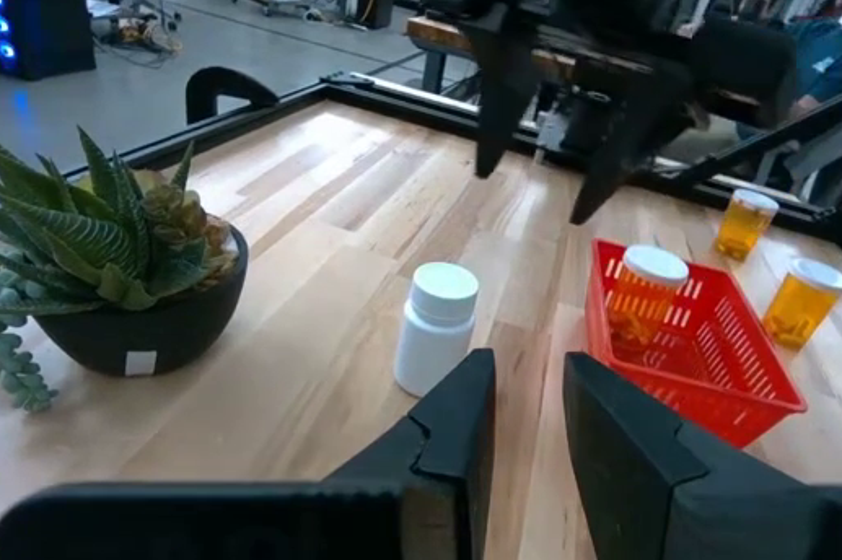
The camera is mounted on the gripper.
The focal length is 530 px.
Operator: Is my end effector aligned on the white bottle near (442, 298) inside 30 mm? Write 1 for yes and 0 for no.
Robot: 0
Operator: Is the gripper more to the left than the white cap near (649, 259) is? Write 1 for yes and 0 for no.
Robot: 1
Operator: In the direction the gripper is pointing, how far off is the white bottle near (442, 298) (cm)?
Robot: 15.1 cm.
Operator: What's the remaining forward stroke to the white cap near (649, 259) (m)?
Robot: 0.250 m.
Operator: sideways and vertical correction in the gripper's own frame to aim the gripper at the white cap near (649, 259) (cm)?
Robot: Right 10.0 cm, then down 4.9 cm.
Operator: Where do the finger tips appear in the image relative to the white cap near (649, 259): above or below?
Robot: Below.
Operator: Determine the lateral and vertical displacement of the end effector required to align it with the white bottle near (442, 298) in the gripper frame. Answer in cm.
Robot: Left 3.3 cm, then down 4.0 cm.
